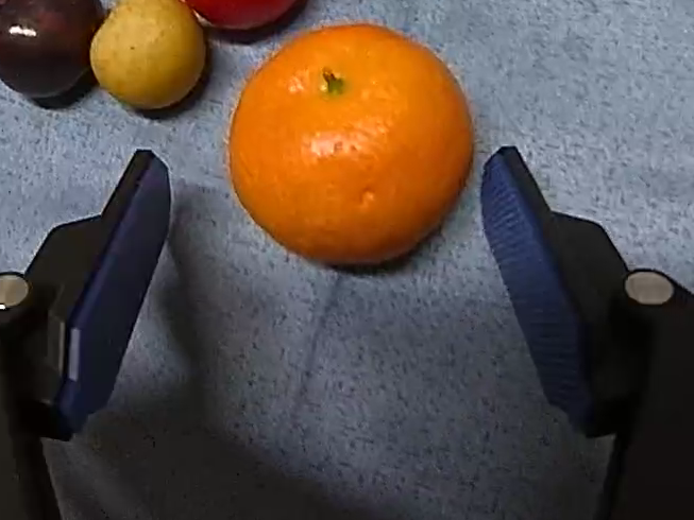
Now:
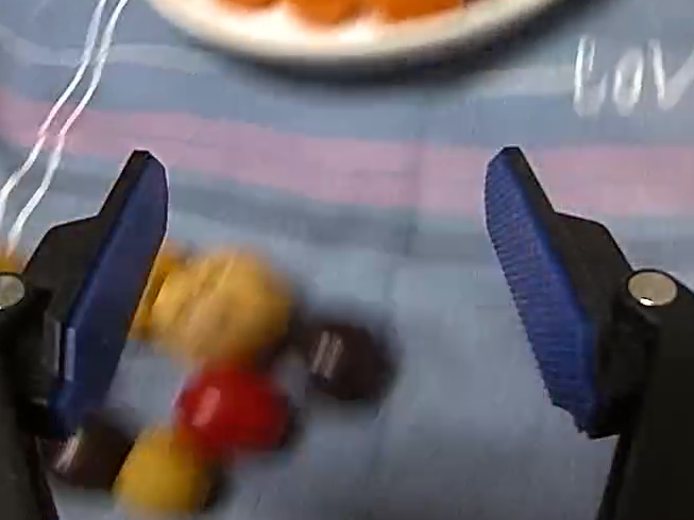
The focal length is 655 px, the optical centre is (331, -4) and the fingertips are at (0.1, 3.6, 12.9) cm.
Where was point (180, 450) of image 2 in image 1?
[169, 11]
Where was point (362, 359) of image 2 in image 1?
out of view
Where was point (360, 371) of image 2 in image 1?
out of view
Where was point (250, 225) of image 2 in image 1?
out of view
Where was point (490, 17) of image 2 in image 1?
out of view
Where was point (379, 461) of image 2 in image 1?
[410, 37]
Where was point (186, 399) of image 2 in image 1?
out of view
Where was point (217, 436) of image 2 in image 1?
out of view
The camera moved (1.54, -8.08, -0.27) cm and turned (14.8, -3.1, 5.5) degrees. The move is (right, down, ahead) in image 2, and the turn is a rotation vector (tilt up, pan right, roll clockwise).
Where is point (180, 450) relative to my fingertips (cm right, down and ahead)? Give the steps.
In image 1: (169, 11)
Lens distortion: too large to triangulate
Estimated depth ≈ 14.0 cm
Right of the camera ≈ -4.0 cm
Down from the camera ≈ 12.1 cm
Offset = (right, down, depth) - fingertips = (-4.0, 12.1, 14.0) - (0.1, 3.6, 12.9) = (-4.1, 8.5, 1.1) cm
Is that point where the fingertips would close? no
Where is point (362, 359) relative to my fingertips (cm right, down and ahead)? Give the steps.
In image 1: out of view, so can't triangulate
Estimated depth ≈ 15.2 cm
Right of the camera ≈ 0.8 cm
Down from the camera ≈ 9.5 cm
Offset = (right, down, depth) - fingertips = (0.8, 9.5, 15.2) - (0.1, 3.6, 12.9) = (0.7, 5.9, 2.3) cm
Is that point where the fingertips would close? no
